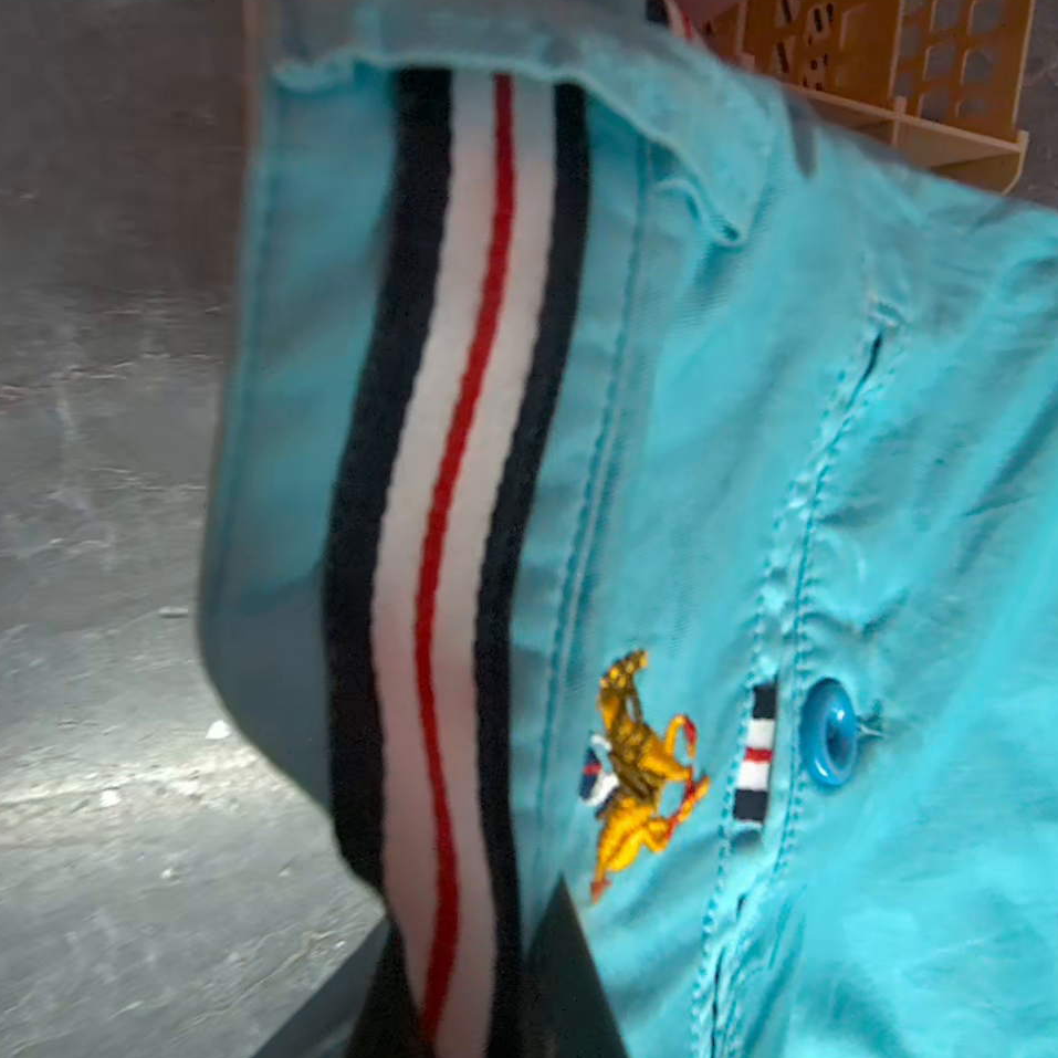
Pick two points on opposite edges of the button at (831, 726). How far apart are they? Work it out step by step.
Real size ≈ 2.5 cm
Opposite edges: (831, 679), (831, 789)
Size in pixels = 789 − 679 = 110 px
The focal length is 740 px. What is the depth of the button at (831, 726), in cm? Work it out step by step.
Distance = focal length × real size ÷ size in pixels = 740 × 2.5 ÷ 110 = 16.8 cm
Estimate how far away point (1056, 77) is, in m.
0.481
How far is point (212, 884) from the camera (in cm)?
33.7
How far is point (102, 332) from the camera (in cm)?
28.4
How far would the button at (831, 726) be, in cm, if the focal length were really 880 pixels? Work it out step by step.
Distance = focal length × real size ÷ size in pixels = 880 × 2.5 ÷ 110 = 20.0 cm
